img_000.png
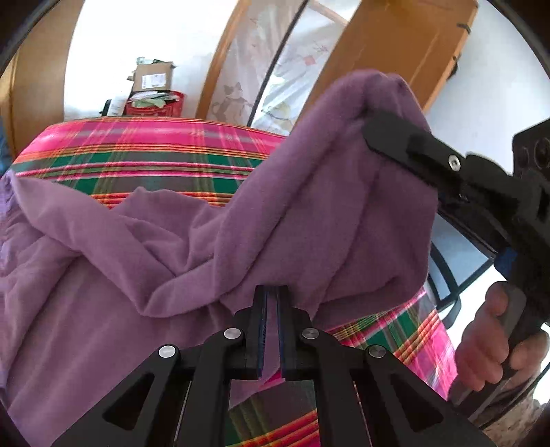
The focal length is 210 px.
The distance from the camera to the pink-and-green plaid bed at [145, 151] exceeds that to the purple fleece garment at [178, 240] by 9.6 cm.
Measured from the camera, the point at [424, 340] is 23.3 cm away.
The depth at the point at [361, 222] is 9.8 cm.
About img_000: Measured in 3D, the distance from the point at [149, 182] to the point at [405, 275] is 28.7 cm.
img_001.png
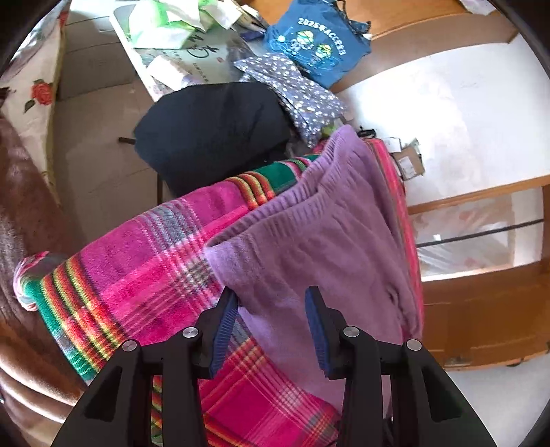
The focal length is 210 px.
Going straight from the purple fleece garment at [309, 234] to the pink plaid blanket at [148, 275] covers 12.4 cm.
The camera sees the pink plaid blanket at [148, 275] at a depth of 9.6 cm.
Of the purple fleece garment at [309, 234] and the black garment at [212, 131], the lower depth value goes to the purple fleece garment.
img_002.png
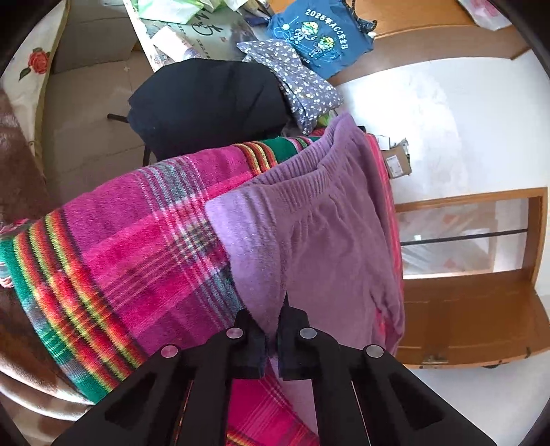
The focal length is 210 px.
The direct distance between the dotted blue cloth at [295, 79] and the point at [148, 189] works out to 37.0 cm.
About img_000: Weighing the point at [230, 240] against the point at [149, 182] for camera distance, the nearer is the point at [230, 240].
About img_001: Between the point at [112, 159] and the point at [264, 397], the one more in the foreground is the point at [264, 397].
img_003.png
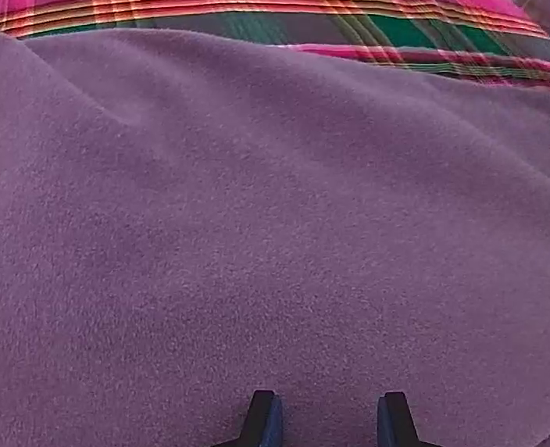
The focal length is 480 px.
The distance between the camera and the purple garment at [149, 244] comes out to 12.8 cm.
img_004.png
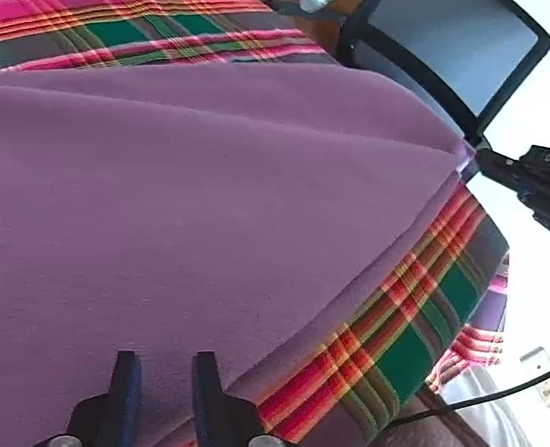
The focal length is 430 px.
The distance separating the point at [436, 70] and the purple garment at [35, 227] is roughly 109.4 cm.
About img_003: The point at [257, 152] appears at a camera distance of 15.7 cm.
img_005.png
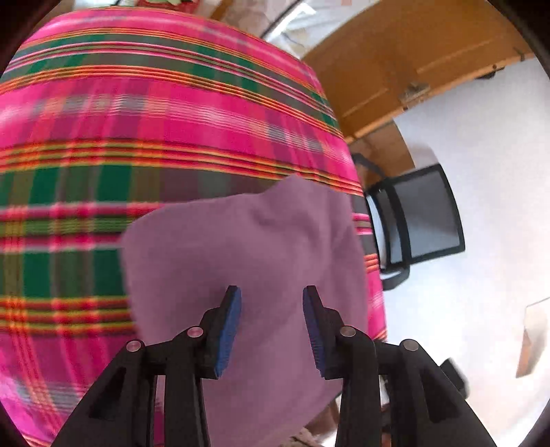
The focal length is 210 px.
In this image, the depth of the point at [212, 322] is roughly 8.5 cm.
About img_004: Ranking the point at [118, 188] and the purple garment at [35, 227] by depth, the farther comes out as the point at [118, 188].
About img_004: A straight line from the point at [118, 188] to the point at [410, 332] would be 14.7 cm long.
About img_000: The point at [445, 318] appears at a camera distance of 71.2 cm.
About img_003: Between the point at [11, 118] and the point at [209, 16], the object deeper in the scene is the point at [209, 16].
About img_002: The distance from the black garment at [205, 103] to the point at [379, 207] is 31.2 cm.
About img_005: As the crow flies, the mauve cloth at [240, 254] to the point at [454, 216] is 94.4 cm.
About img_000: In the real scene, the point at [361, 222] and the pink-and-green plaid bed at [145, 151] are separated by 33.3 cm, point to point.
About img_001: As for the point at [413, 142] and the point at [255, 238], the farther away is the point at [413, 142].
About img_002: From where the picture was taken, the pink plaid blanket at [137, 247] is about 7.9 cm away.
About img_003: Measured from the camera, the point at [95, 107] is 14.6 cm away.
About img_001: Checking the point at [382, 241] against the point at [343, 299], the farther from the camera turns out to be the point at [382, 241].
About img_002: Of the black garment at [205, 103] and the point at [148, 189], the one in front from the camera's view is the point at [148, 189].
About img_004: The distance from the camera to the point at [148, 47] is 25.1 cm.
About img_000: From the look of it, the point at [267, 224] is 10.2 cm from the camera.
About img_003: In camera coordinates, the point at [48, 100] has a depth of 14.1 cm.
